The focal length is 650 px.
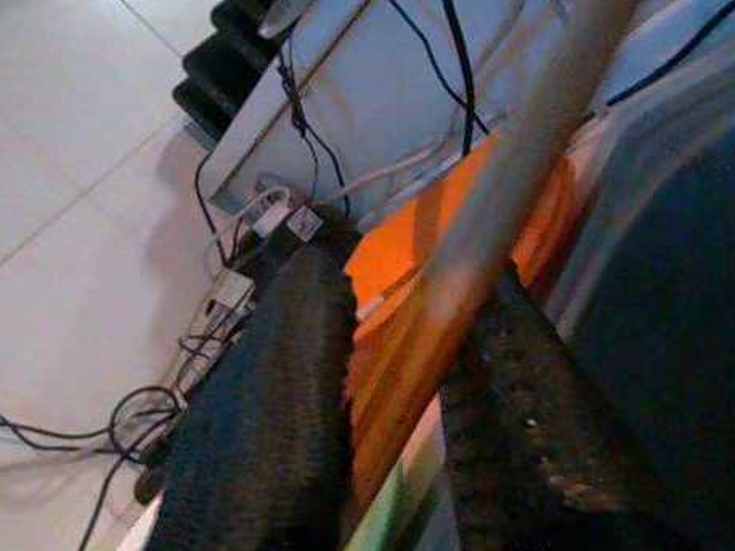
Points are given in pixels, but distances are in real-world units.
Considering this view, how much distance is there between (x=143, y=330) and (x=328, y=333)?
847 millimetres

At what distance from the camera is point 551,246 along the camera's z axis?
1.210ft

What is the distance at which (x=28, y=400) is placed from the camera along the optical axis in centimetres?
77.9

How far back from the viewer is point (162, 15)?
98.1 cm

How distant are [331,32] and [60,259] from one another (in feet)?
1.638

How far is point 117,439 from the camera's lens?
0.816 m

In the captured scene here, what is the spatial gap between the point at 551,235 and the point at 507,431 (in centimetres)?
32.1

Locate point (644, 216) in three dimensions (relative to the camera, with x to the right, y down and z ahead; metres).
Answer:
(0.149, -0.032, 0.352)

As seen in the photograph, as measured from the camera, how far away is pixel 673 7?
0.418 meters

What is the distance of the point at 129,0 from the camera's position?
0.961 meters

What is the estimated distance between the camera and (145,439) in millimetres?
823

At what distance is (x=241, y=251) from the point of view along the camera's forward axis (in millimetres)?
810

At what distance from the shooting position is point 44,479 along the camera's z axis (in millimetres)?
773

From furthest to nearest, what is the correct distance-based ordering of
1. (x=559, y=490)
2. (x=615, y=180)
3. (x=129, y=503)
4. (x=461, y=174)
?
(x=129, y=503) → (x=461, y=174) → (x=615, y=180) → (x=559, y=490)

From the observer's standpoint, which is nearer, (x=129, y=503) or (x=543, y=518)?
(x=543, y=518)

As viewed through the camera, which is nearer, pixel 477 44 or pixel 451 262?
pixel 451 262

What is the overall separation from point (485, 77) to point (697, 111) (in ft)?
0.611

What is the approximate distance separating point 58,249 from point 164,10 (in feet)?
1.391

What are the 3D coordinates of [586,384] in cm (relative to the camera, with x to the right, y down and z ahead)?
(2.3, 1.1, 6.9)

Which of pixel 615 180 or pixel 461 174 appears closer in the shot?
pixel 615 180

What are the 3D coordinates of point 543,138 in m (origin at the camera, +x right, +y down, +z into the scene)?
(0.023, -0.018, 0.083)

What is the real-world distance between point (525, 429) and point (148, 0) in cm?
107.7

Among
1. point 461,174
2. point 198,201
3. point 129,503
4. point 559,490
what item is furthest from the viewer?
point 198,201
